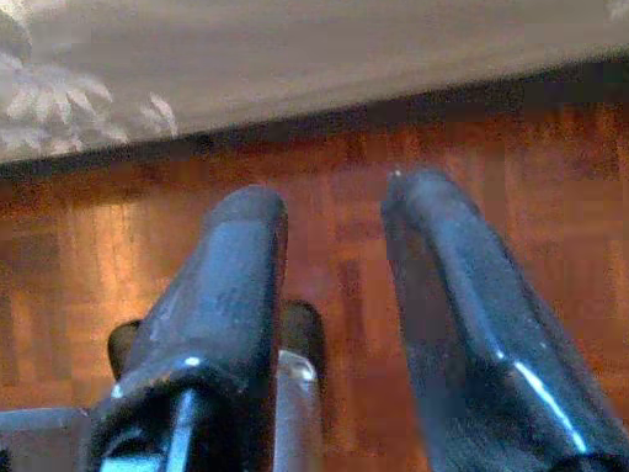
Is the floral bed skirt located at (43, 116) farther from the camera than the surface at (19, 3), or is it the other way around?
floral bed skirt located at (43, 116)

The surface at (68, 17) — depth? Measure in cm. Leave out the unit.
29.0

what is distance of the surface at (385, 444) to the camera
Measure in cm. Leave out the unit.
68.2

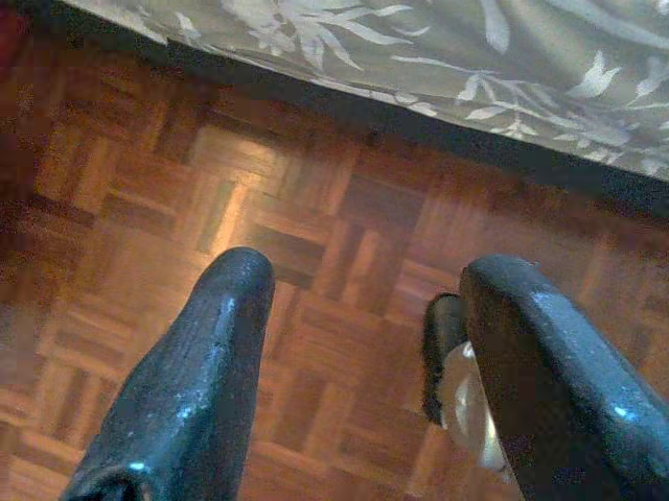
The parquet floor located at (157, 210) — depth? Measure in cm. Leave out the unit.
69.9

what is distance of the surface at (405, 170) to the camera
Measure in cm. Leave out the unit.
68.3

